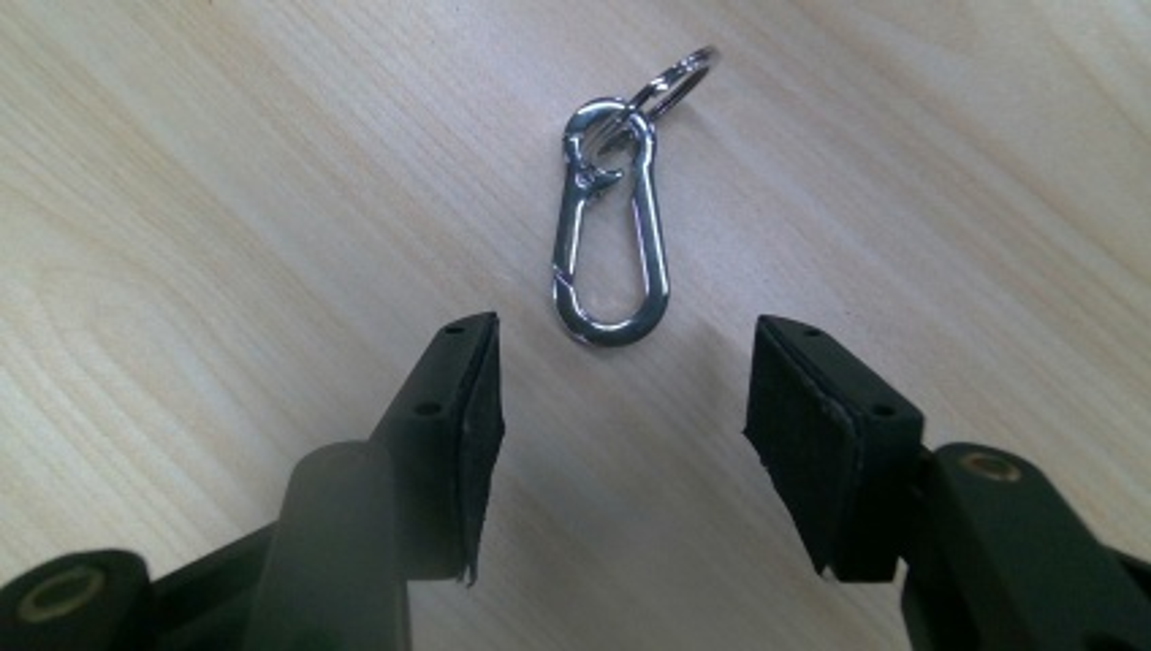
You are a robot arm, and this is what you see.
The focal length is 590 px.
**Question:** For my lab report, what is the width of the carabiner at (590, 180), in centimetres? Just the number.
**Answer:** 2.0

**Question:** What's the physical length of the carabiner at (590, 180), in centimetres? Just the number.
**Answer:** 5.1

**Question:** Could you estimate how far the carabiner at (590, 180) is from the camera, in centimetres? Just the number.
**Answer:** 12.0

